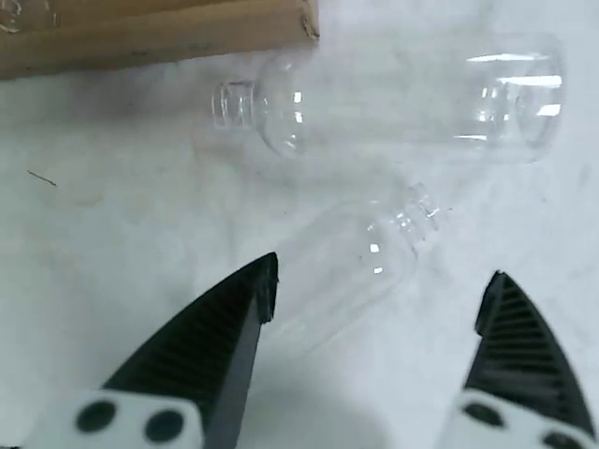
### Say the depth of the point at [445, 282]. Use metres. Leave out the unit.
0.187

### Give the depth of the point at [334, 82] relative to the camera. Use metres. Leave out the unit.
0.174

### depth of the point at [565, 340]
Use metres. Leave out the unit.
0.186

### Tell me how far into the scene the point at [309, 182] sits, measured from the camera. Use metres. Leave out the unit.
0.184

